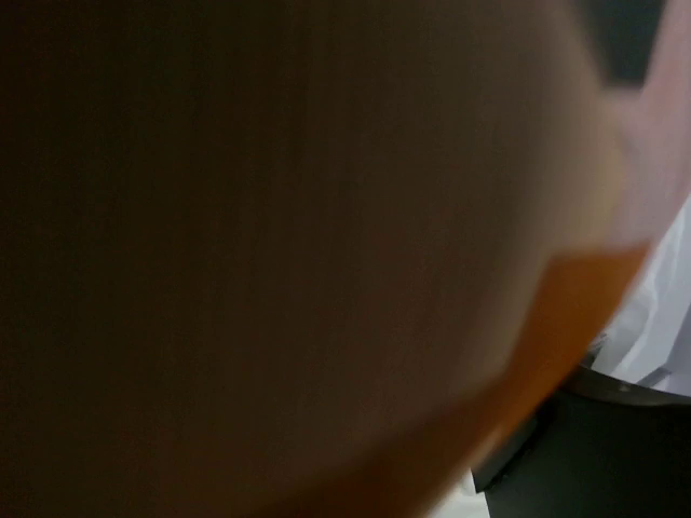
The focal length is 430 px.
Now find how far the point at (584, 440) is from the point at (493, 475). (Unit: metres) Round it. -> about 0.05 m
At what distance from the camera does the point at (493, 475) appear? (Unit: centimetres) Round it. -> about 10 cm
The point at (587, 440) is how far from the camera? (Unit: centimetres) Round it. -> about 6 cm
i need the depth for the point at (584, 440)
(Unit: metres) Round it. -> about 0.06 m
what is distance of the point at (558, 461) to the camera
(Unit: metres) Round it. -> about 0.07 m
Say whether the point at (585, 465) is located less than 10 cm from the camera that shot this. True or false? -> true
